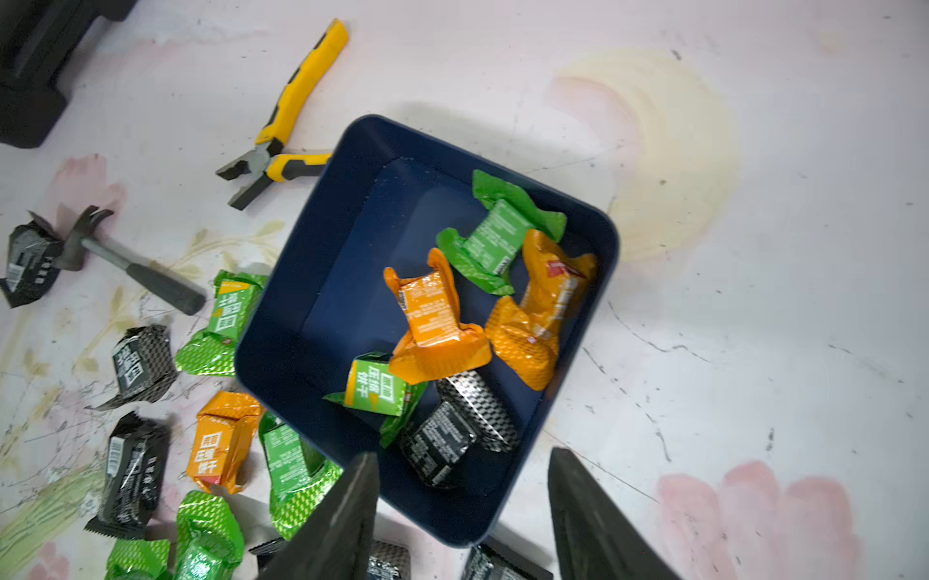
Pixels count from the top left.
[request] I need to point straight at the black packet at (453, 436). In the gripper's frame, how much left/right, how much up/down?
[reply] 5 mm to the left; 89 mm down.
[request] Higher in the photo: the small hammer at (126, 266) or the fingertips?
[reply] The small hammer at (126, 266).
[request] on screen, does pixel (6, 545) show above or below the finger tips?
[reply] Below.
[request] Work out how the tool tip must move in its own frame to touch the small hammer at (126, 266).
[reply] 305 mm to the left; 30 mm down; 206 mm forward.
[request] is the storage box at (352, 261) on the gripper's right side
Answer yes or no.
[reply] No.
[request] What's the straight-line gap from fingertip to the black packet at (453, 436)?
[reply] 123 mm.
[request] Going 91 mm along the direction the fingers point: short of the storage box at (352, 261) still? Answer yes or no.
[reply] Yes.
